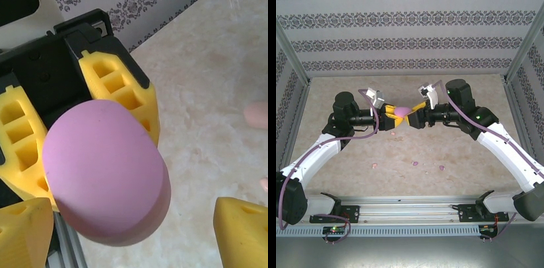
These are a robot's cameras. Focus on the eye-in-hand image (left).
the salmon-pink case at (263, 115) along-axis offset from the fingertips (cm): 30.3
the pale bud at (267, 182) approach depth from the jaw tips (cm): 21.8
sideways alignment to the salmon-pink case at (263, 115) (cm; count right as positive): 21.2
